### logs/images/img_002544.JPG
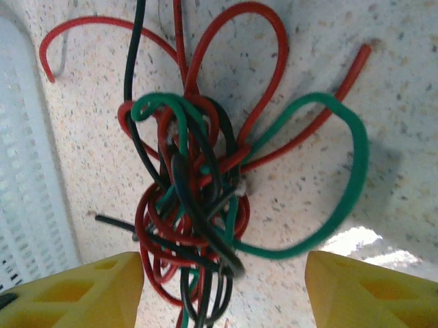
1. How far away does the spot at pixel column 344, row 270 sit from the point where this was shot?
7.4cm.
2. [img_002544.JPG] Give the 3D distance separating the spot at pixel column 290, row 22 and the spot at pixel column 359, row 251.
8.7cm or so.
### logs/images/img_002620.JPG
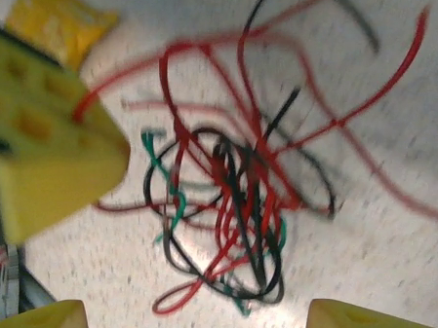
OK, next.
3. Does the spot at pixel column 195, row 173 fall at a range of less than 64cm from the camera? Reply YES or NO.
YES
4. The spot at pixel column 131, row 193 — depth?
The depth is 28.9cm.
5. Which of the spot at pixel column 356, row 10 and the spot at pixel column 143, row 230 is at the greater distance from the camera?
The more distant is the spot at pixel column 143, row 230.
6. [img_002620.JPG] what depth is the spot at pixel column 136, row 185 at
Roughly 28.8cm from the viewpoint.
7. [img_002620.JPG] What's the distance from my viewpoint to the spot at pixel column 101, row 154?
Its depth is about 10.5cm.
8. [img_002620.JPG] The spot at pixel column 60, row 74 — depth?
11.7cm or so.
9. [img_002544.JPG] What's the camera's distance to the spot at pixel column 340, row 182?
I'd say 9.6cm.
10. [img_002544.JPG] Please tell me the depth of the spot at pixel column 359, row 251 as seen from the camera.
About 10.2cm.
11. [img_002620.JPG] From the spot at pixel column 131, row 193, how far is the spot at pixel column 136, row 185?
Estimated: 0.8cm.
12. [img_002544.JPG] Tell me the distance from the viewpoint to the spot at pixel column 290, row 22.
8.6cm.
